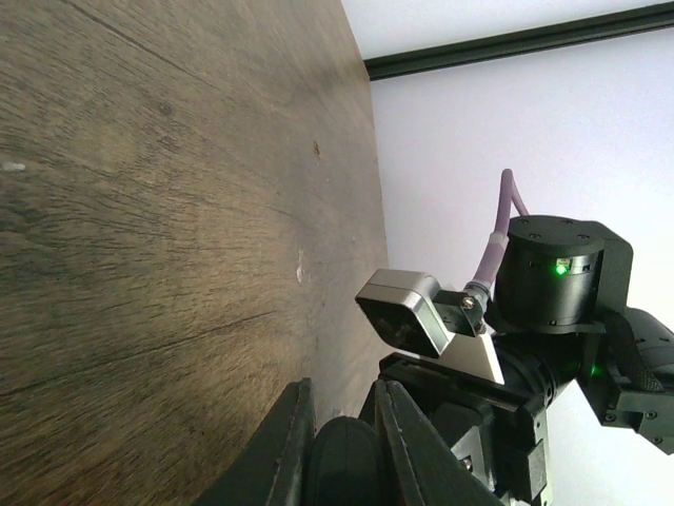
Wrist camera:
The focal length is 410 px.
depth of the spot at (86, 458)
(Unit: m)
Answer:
0.075 meters.
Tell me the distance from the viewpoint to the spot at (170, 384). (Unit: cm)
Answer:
10.1 centimeters.
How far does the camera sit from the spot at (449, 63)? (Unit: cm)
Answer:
70.5 centimeters.
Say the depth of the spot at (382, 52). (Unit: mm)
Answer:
703 millimeters.
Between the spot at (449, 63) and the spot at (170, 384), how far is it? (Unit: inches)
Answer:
29.1 inches.
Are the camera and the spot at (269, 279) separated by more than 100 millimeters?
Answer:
Yep.
